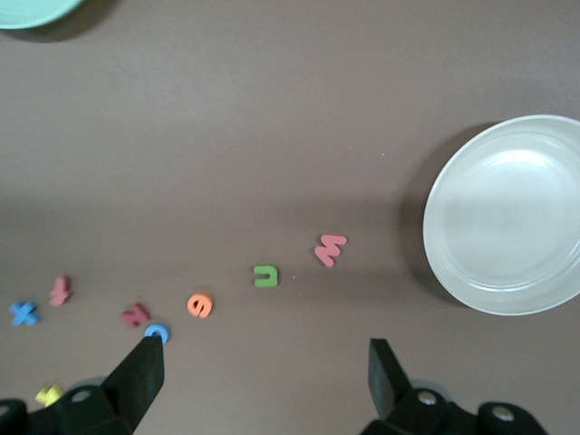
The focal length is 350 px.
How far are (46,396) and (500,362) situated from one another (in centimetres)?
52.6

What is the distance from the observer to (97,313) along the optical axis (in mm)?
389

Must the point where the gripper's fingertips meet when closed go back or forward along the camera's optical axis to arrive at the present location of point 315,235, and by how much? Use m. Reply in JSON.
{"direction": "forward", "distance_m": 0.203}

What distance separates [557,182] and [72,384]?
576 mm

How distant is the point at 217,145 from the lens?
13.71 inches

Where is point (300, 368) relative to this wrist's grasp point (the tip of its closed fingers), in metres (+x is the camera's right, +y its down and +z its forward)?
(0.020, 0.112, 0.238)

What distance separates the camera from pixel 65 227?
368 millimetres

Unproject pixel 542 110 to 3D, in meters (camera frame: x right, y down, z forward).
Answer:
(0.242, -0.105, 0.336)

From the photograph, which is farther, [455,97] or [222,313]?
[222,313]

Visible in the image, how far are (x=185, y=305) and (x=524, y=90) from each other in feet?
1.339

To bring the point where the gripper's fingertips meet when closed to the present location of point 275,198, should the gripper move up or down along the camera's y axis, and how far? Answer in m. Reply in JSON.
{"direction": "up", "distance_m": 0.081}

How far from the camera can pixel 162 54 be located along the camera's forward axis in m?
0.331

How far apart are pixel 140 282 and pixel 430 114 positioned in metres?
0.347

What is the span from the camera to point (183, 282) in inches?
14.97

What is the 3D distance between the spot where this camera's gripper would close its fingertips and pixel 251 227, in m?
0.211

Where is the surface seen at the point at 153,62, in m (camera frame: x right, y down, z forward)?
(-0.132, -0.149, 0.332)

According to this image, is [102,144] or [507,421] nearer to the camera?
[507,421]

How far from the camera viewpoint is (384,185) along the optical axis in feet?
1.162

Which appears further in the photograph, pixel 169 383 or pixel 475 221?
pixel 169 383

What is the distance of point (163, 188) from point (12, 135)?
0.519ft

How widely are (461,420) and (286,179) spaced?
0.277m

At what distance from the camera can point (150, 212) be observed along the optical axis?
14.32 inches

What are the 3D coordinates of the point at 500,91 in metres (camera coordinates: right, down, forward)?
(0.200, -0.123, 0.333)

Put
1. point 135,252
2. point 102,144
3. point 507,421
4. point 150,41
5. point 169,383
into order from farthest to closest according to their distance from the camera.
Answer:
point 169,383 > point 135,252 > point 102,144 > point 150,41 > point 507,421

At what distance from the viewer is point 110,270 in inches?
14.89

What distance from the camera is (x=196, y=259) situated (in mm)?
374

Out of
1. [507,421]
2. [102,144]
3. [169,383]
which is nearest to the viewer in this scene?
[507,421]
